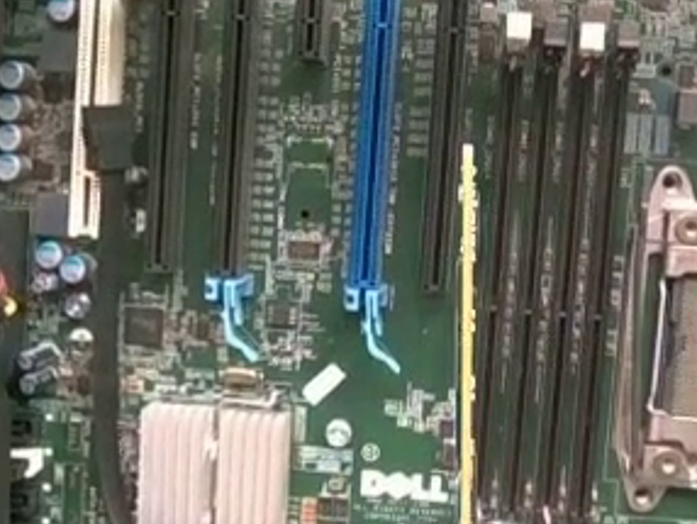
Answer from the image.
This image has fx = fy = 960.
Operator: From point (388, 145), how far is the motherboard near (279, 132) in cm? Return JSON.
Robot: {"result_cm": 3.3}
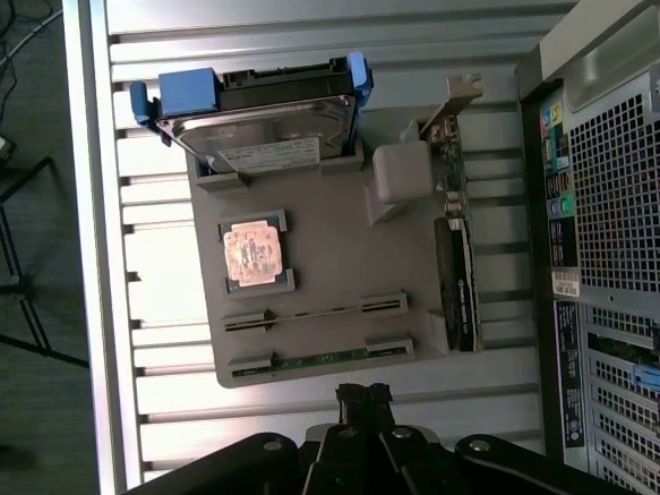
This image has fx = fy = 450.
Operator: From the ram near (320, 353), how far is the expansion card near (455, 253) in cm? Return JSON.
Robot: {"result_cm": 14.0}
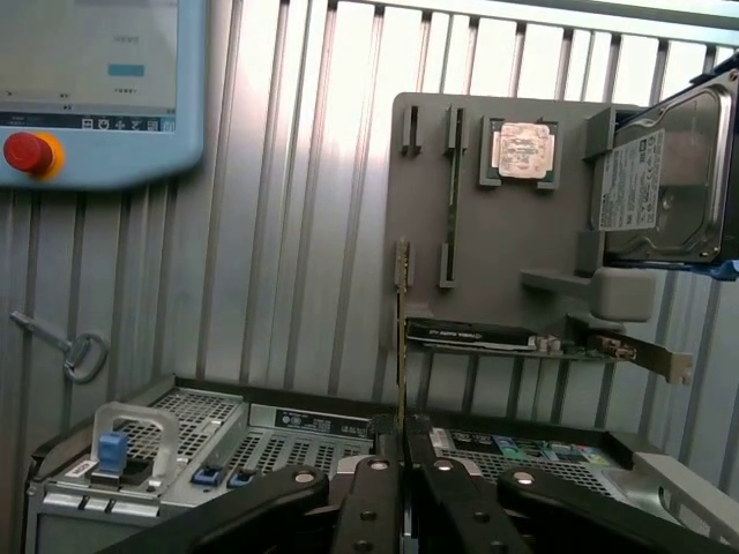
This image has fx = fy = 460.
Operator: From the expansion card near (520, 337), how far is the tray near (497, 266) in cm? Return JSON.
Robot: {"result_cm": 8.4}
